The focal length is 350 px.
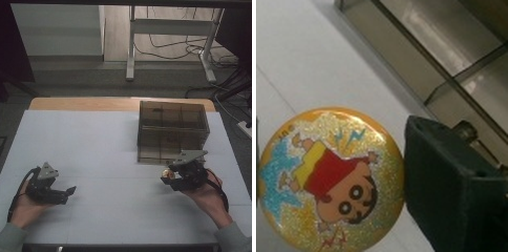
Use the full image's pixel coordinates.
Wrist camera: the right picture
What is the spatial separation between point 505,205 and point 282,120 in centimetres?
11.7

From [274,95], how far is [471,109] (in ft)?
0.297

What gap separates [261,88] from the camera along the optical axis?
0.171 metres

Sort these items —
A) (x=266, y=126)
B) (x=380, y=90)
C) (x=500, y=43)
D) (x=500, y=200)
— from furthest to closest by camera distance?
(x=500, y=43)
(x=380, y=90)
(x=266, y=126)
(x=500, y=200)

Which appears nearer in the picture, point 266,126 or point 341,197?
point 341,197

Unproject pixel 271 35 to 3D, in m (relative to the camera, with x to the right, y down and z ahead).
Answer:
(-0.060, -0.050, 0.185)

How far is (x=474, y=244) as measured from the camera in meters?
0.075

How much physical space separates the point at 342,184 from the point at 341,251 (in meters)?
0.016

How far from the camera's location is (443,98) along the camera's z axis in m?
0.172

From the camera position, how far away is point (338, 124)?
0.288 feet

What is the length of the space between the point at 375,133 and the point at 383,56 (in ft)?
0.365

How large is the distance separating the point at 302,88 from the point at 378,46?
0.155ft

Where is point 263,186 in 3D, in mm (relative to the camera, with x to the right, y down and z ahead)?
(-29, 15, 83)

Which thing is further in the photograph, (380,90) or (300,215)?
(380,90)

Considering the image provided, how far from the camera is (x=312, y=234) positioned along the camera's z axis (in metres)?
0.083

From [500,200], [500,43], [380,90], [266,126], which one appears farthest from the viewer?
[500,43]

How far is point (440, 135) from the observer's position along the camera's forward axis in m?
0.089

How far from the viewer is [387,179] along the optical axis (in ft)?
0.291

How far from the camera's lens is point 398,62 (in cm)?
18.5

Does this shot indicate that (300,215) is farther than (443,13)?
No

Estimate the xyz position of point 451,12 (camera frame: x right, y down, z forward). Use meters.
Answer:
(0.039, -0.066, 0.218)

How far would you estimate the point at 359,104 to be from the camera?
0.593 ft
